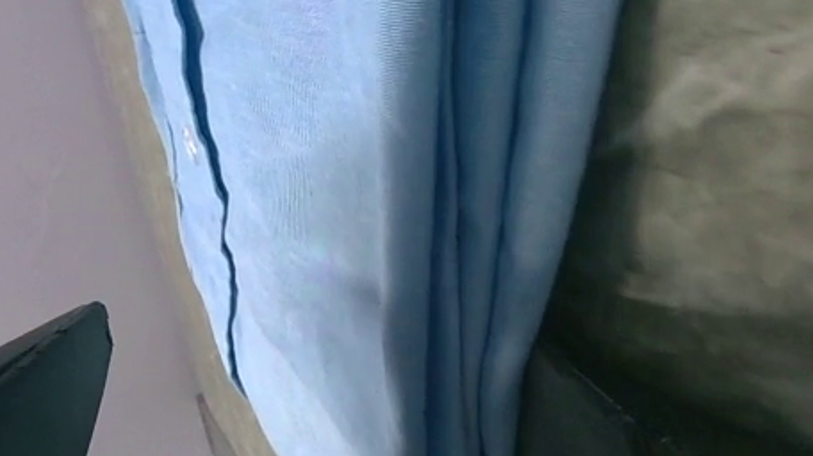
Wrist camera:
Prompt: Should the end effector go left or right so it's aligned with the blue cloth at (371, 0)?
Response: I'm going with right.

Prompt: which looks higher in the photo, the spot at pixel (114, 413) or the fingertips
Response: The fingertips are higher in the photo.

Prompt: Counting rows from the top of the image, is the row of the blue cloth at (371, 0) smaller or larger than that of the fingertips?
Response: The row number is smaller for the blue cloth at (371, 0).

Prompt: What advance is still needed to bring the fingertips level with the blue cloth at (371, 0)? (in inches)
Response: Around 0.4 in forward.

